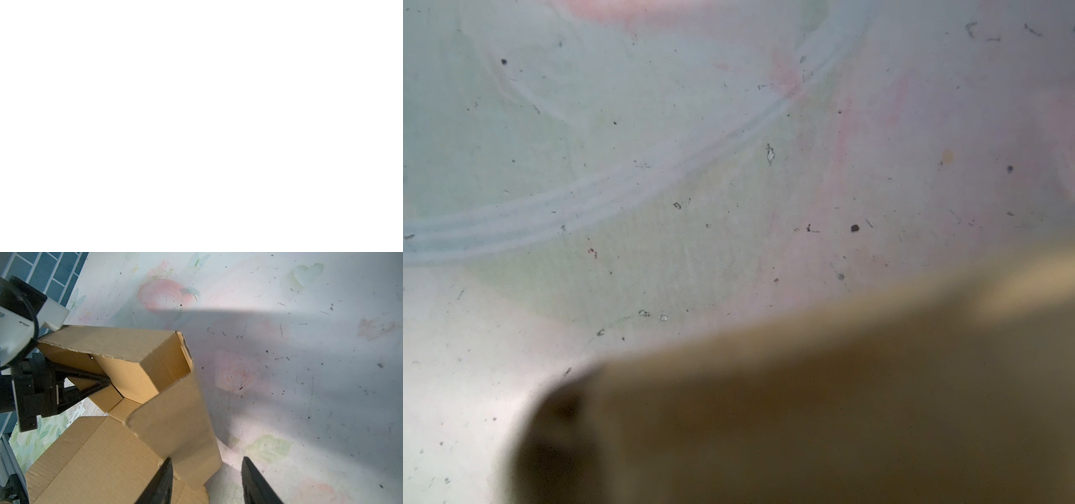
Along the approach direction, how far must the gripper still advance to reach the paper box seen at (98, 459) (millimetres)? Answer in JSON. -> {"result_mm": 76}
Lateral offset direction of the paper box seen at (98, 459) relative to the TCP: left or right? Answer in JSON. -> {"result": "left"}
